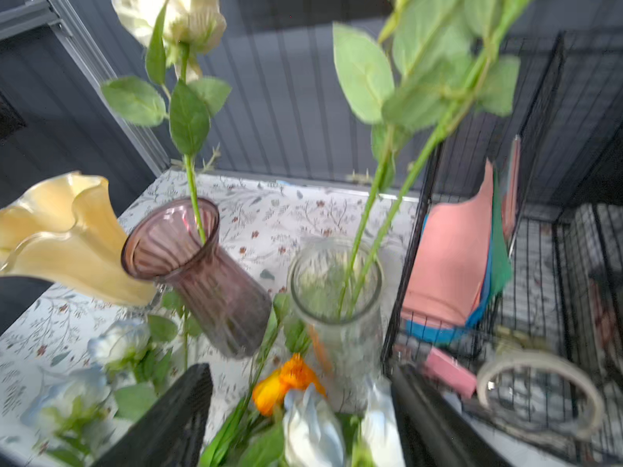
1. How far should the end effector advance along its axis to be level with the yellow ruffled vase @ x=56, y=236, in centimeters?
About 17.8 centimeters.
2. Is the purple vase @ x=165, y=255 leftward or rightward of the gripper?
Left.
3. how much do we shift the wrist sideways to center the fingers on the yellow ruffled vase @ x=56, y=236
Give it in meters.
Left 0.262 meters.
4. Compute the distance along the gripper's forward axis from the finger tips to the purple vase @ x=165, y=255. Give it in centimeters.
About 17.4 centimeters.
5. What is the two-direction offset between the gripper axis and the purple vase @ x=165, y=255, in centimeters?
Left 14.9 centimeters and down 6.1 centimeters.
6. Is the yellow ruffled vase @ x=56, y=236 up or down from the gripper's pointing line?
Down.
